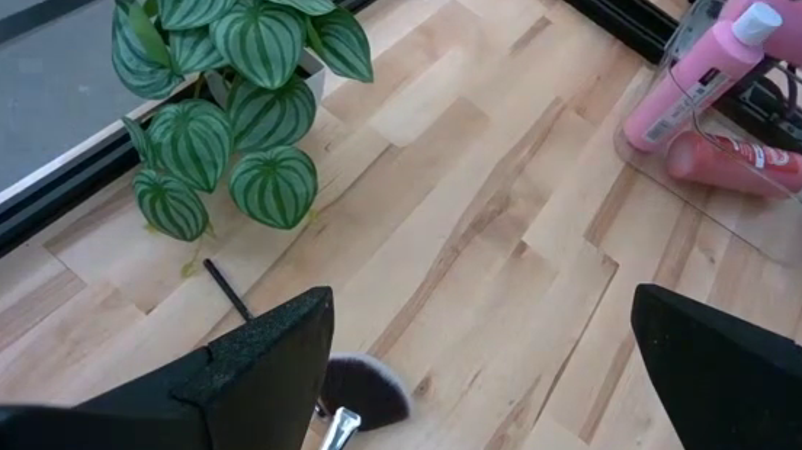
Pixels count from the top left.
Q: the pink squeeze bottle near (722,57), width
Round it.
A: That'd be about 5 cm.
